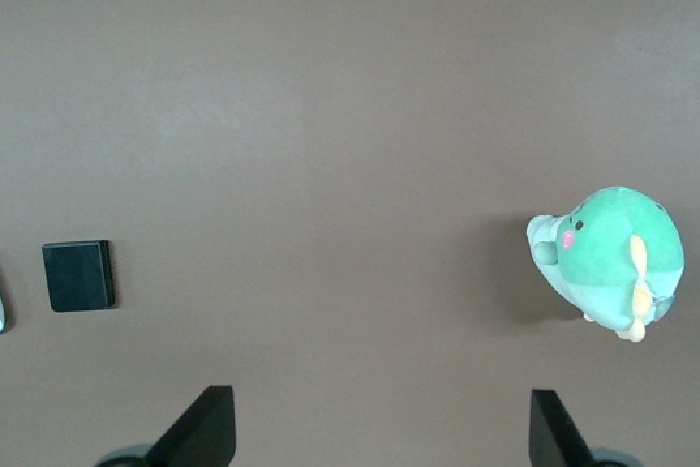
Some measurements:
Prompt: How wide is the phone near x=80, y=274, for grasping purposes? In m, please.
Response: A grasp on the phone near x=80, y=274 requires a jaw opening of about 0.077 metres.

